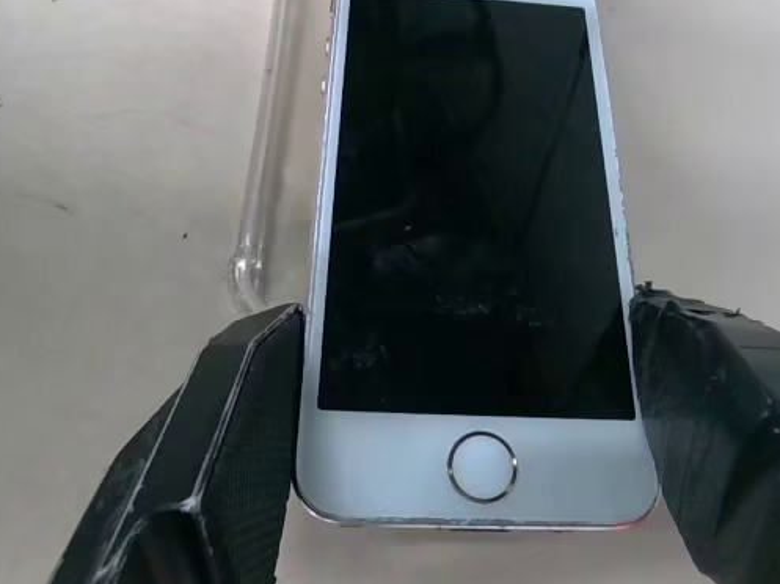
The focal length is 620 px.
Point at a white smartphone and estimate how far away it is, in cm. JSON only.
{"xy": [470, 383], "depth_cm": 9.4}
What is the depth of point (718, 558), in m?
0.072
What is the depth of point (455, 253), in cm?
10.2
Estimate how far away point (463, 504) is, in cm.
8.8
